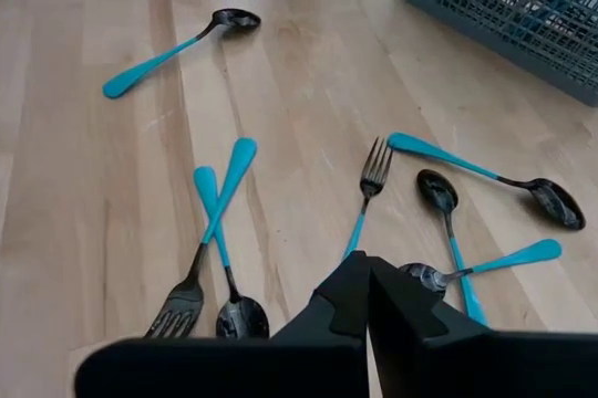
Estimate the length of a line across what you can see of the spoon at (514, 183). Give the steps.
True size ≈ 18.3 cm
Endpoints: (402, 132), (582, 214)
Size in pixels = √((582 - 402)² + (214 - 132)²) = 198 px
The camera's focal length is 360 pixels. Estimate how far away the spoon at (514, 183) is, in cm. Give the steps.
Depth = focal length × true size / size in pixels = 360 × 18.3 / 198 = 33.3 cm
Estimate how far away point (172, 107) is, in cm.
34.4
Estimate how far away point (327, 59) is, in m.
0.412
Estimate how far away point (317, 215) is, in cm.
30.3
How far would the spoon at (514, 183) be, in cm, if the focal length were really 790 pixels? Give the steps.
Depth = focal length × true size / size in pixels = 790 × 18.3 / 198 = 73.0 cm
